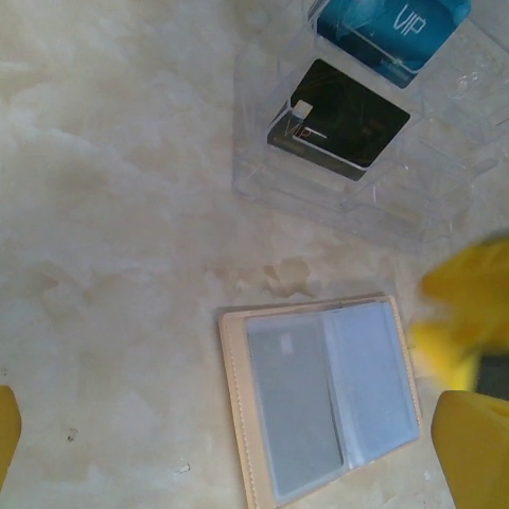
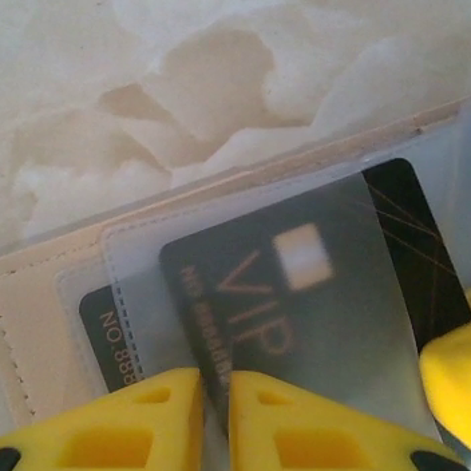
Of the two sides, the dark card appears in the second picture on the left.
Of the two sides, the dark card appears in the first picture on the right.
